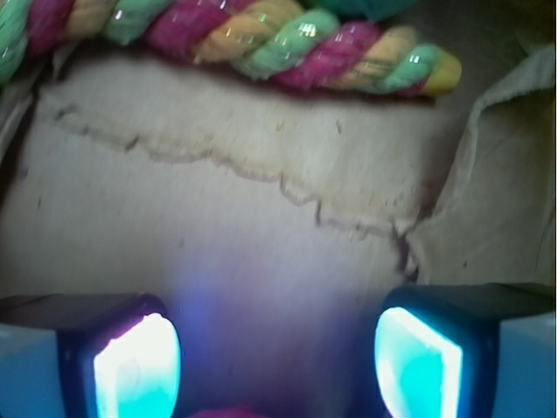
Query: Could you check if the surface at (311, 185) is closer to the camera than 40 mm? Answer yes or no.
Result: No.
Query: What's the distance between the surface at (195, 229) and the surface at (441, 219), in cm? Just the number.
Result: 8.4
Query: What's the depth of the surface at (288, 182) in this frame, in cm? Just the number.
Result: 9.4
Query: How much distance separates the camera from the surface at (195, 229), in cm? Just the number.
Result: 9.0
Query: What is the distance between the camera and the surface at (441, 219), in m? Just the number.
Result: 0.098
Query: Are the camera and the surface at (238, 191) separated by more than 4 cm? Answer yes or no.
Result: Yes.
